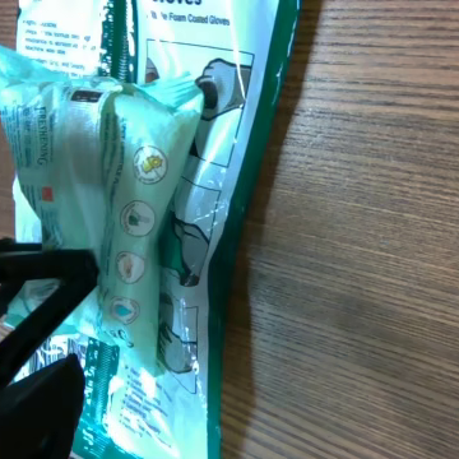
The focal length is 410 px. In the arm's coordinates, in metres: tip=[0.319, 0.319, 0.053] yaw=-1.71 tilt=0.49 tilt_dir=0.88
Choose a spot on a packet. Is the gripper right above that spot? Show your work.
Packet: pixel (140, 40)
Where the gripper would land: (355, 295)
Error right in the image: about -0.083 m
Error up in the image: about 0.093 m
Image right, in the arm's axes = (cos(yaw), sin(yaw)) = (cos(-1.71), sin(-1.71)) = (-0.139, -0.990)
Image up, in the arm's axes = (-sin(yaw), cos(yaw)) = (0.990, -0.139)
Move = error right * image right + error up * image up = -0.083 * (-0.139, -0.990) + 0.093 * (0.990, -0.139) = (0.104, 0.069) m
New position = tip + move = (0.319, 0.319) + (0.104, 0.069) = (0.423, 0.388) m
Distance to move = sqrt(0.104^2 + 0.069^2) = 0.125 m
Lined up (within 0.02 m)? 0.125 >= 0.02, so no
